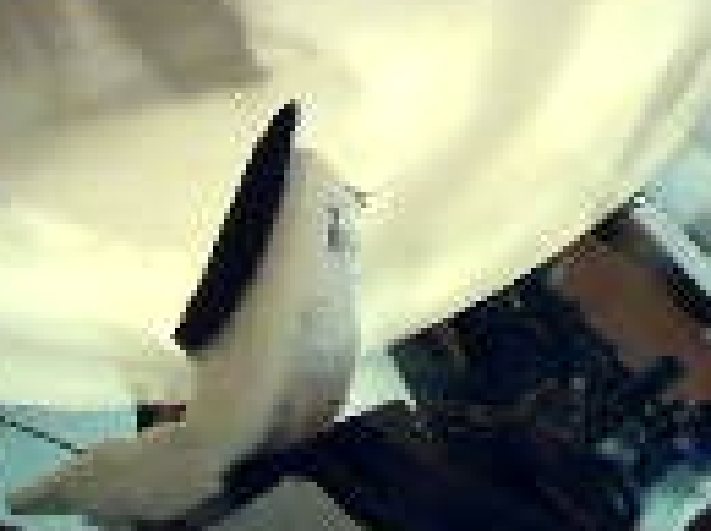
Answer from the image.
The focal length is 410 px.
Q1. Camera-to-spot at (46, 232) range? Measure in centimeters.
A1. about 10.3 centimetres

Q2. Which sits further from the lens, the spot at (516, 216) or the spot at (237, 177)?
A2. the spot at (516, 216)

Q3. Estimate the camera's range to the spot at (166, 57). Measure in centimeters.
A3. about 6.1 centimetres

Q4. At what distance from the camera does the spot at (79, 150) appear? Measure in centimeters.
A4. about 7.7 centimetres

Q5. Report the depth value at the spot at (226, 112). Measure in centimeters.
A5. about 7.8 centimetres

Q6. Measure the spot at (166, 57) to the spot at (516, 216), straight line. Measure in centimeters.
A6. about 21.0 centimetres

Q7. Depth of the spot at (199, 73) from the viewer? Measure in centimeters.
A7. about 6.7 centimetres

